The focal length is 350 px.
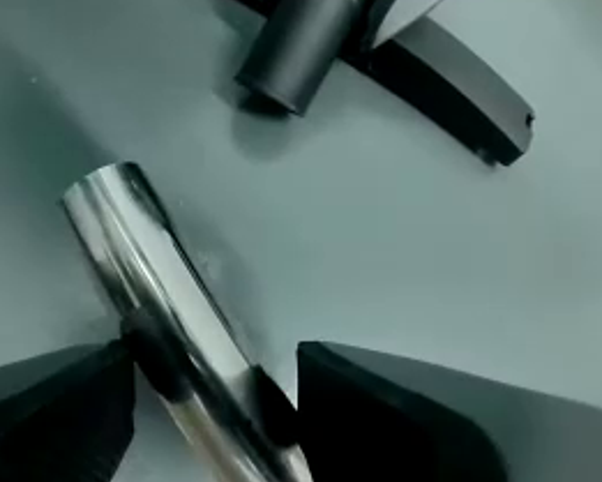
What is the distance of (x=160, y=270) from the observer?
94 mm

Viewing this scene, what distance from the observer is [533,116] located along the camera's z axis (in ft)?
0.65

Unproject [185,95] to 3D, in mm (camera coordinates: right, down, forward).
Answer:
(-61, -78, 169)

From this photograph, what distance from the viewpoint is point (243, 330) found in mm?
155

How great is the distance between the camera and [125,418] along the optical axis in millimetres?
90

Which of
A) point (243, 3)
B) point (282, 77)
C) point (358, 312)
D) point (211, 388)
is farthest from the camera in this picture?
point (243, 3)

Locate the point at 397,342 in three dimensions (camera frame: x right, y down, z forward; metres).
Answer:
(0.047, 0.049, 0.172)

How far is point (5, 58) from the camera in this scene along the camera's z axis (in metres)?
0.14

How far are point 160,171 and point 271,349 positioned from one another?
9.9cm

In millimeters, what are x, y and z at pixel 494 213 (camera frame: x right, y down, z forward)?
(114, -13, 202)

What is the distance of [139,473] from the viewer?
5.18 inches

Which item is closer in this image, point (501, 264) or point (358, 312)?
point (358, 312)

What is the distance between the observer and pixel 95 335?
0.14 meters

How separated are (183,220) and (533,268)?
20.1 cm

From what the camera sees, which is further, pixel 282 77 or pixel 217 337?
pixel 282 77

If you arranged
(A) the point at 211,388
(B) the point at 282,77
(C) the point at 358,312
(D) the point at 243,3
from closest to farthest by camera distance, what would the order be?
(A) the point at 211,388 → (B) the point at 282,77 → (C) the point at 358,312 → (D) the point at 243,3

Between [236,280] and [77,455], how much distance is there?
101 millimetres

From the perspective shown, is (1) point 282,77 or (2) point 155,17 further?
(2) point 155,17

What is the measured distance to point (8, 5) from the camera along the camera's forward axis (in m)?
0.15

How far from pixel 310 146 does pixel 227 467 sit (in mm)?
146

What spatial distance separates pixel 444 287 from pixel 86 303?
174mm

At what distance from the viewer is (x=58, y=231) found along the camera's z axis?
14.0cm

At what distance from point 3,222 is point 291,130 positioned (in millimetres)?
158
